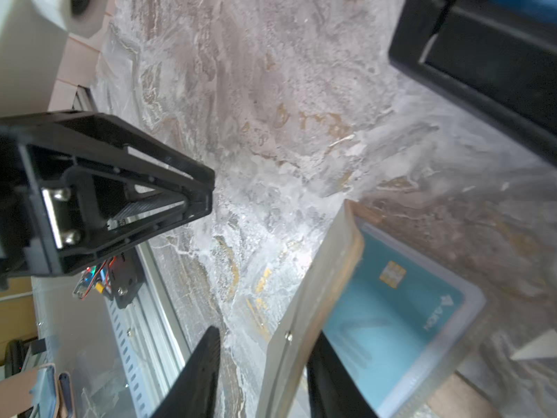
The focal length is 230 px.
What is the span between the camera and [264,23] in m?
0.179

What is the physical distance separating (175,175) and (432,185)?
5.12 inches

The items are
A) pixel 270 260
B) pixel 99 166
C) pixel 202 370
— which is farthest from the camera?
pixel 270 260

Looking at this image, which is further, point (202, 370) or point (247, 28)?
point (247, 28)

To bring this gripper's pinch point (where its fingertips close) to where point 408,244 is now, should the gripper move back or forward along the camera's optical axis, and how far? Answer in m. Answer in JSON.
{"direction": "forward", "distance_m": 0.031}

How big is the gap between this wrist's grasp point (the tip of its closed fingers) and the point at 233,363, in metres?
0.124

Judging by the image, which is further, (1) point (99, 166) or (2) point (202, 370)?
(1) point (99, 166)

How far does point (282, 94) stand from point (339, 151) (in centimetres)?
6.1

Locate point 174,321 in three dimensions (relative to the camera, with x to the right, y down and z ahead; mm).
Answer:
(-110, 111, 239)

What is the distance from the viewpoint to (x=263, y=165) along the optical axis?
0.584ft

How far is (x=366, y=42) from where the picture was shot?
5.46 inches

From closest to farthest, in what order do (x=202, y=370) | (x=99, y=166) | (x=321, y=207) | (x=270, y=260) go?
(x=202, y=370)
(x=99, y=166)
(x=321, y=207)
(x=270, y=260)

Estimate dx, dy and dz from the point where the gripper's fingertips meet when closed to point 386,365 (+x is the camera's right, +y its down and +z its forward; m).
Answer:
(0.058, 0.018, 0.018)

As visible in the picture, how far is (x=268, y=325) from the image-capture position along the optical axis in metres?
0.173

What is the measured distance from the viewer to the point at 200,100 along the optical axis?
0.220 meters

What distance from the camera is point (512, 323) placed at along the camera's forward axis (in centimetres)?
10.6

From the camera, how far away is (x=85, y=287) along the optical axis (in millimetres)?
308

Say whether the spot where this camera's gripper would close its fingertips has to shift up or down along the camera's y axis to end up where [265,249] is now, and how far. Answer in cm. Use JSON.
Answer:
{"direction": "up", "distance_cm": 2.1}

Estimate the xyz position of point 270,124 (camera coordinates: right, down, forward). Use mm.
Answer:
(-7, -60, 175)

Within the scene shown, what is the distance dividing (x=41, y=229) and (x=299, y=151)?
5.61 inches

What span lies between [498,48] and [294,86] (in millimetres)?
109

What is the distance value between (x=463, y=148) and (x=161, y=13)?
1.078 ft

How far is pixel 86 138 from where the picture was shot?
0.100 meters

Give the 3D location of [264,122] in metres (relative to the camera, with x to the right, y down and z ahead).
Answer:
(-0.012, -0.062, 0.178)

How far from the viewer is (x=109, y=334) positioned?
32.4 centimetres

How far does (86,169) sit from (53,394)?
543 mm

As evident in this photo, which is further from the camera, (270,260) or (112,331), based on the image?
(112,331)
